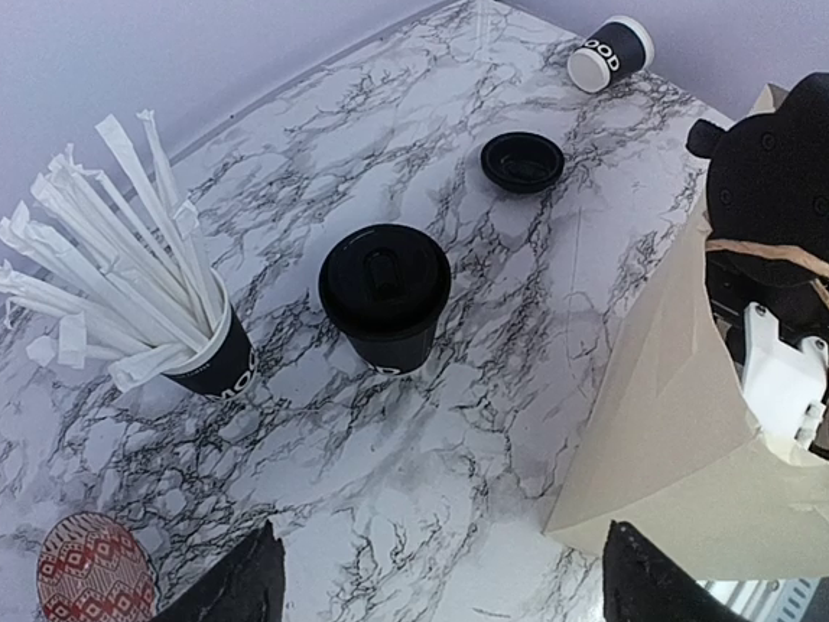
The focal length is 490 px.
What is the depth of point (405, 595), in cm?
31.7
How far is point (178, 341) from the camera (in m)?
0.277
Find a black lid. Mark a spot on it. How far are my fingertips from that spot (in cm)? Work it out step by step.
Where the fingertips would meet: pixel (442, 554), depth ≈ 9.3 cm
Black lid: pixel (386, 276), depth ≈ 31.3 cm
Forward = object depth − fingertip depth = 31.3 − 9.3 = 22.0 cm
Right of the fingertips ≈ -3.4 cm
Down from the fingertips ≈ -6.9 cm
Straight-line distance = √(forward² + right² + down²) = √(22.0² + (-3.4)² + (-6.9)²) = 23.3 cm
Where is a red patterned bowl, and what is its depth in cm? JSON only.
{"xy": [97, 588], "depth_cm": 28.9}
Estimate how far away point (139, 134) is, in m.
0.500
